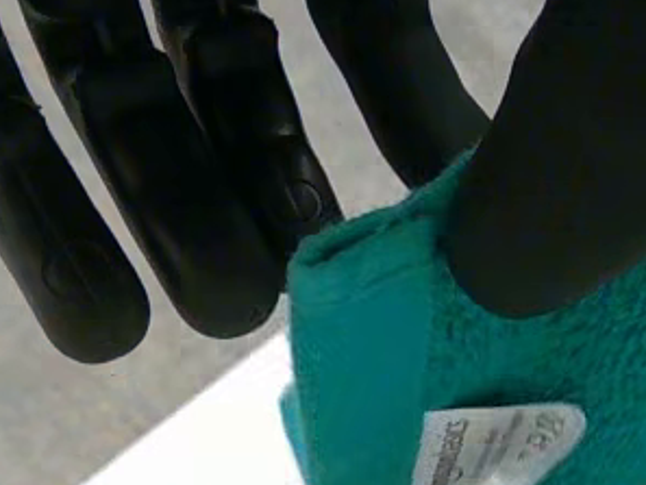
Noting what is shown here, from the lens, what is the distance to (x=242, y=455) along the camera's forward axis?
50.2 centimetres

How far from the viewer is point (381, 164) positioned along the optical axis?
2.167 ft

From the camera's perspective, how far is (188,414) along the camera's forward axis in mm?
613

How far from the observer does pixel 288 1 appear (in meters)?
0.633

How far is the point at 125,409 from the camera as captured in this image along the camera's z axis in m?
0.618

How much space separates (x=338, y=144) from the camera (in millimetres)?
651

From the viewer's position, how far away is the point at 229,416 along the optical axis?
56.7cm
